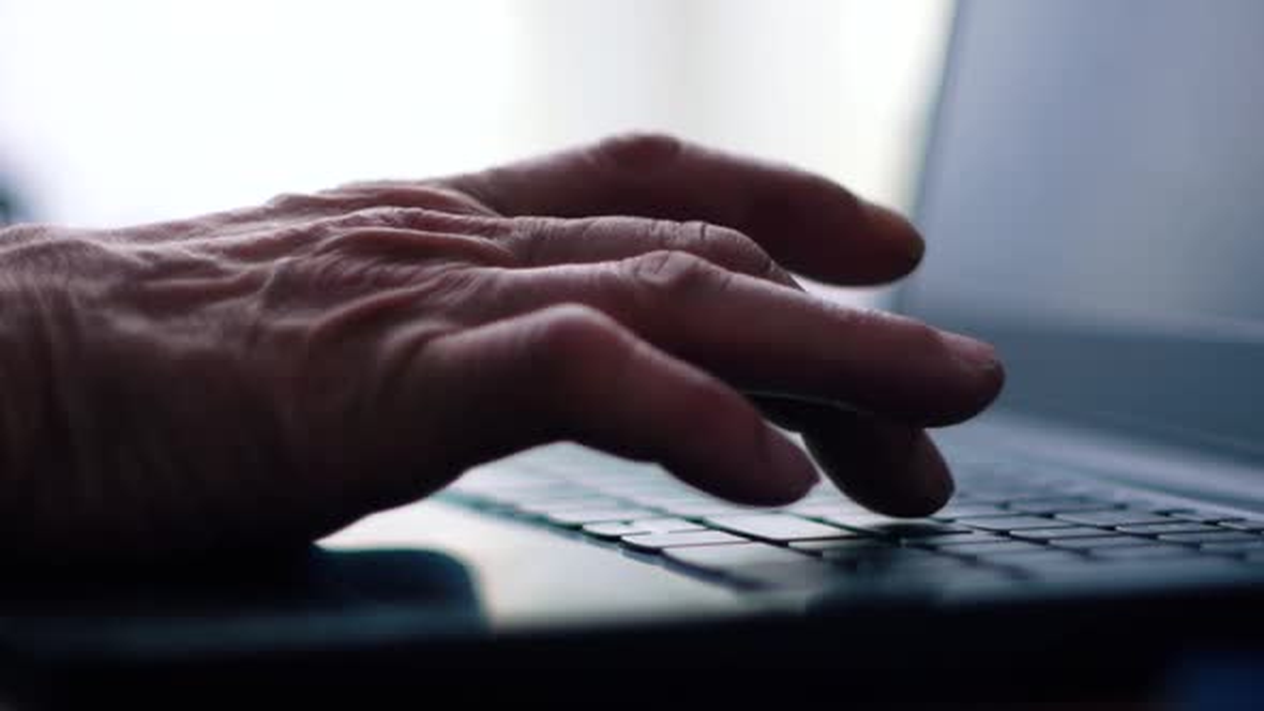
Along the camera's viewing axis, the spot at pixel (86, 467) is 0.25 metres out.
The distance from the camera to the keyboard key at (776, 527) is 0.27 metres.
The spot at pixel (208, 298) is at a depth of 0.27 metres.
Relative to the camera, the spot at pixel (1192, 155) sits at a depth of 0.33 metres.
The camera sees the spot at pixel (577, 418) at a depth of 0.24 metres.
